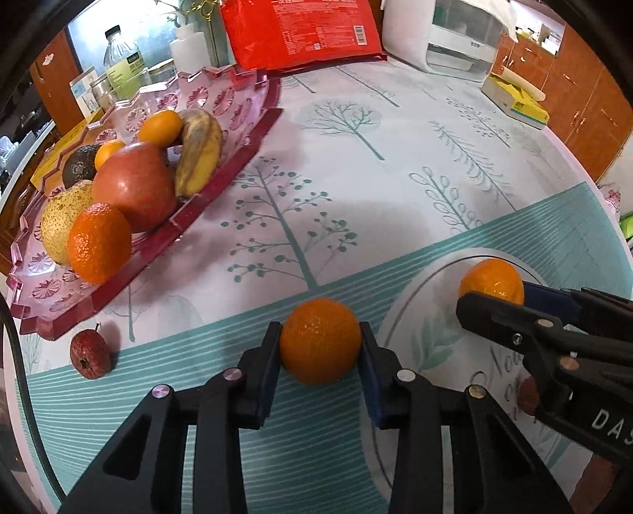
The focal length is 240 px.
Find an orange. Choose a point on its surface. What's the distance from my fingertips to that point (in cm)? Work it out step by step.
Where the fingertips would meet: pixel (314, 331), depth ≈ 13.1 cm
Orange: pixel (321, 348), depth ≈ 9.2 cm
Ahead = object depth - fingertip depth = 9.2 - 13.1 = -3.9 cm
Right of the fingertips ≈ 0.3 cm
Down from the fingertips ≈ -0.3 cm
Straight-line distance = sqrt(ahead^2 + right^2 + down^2) = sqrt((-3.9)^2 + 0.3^2 + (-0.3)^2) = 3.9 cm
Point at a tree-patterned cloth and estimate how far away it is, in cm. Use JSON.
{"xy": [376, 178], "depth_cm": 18.1}
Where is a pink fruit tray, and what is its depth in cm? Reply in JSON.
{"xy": [205, 193], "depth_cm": 8.7}
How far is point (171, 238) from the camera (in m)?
0.076
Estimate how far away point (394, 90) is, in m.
0.265
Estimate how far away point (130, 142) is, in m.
0.187
